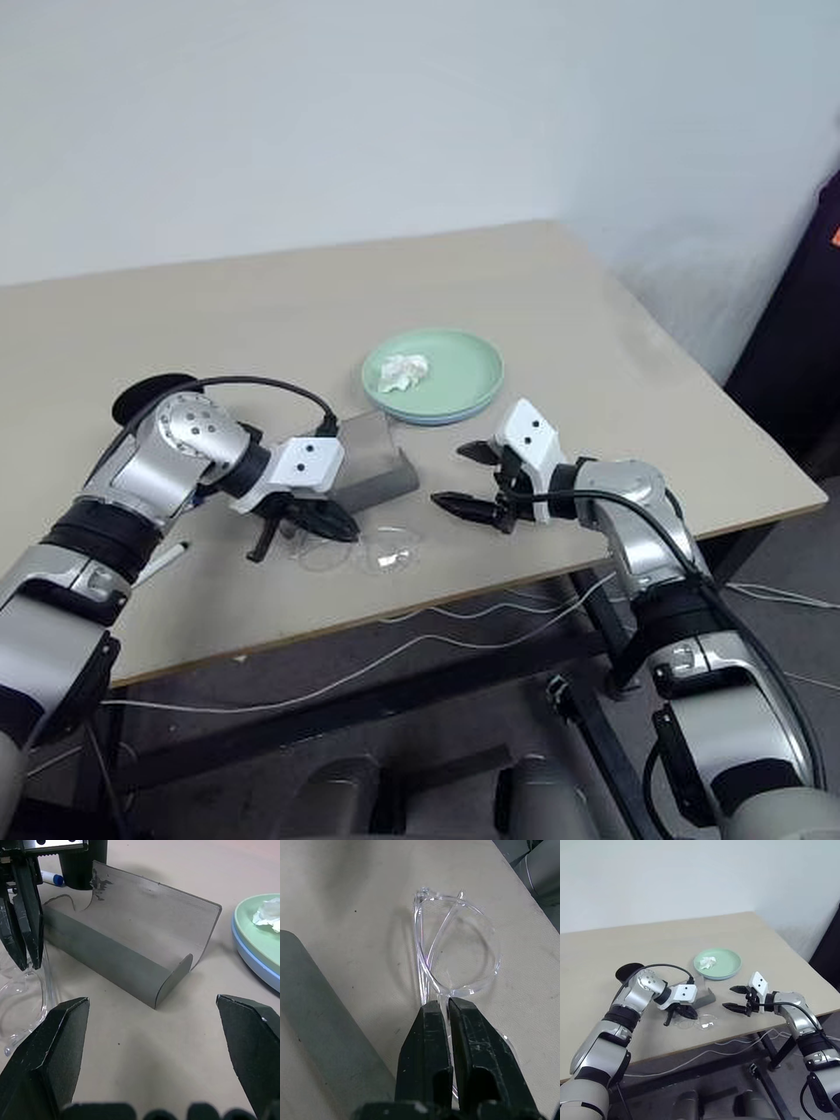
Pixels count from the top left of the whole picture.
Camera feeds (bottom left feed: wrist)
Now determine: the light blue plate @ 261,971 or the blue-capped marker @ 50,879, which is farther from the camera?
blue-capped marker

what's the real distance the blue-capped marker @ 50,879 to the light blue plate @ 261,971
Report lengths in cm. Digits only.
26.9

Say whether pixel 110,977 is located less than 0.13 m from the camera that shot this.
no

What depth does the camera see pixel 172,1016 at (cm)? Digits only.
17.6

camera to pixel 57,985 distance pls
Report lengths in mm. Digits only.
186

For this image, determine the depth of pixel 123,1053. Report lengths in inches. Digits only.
6.0

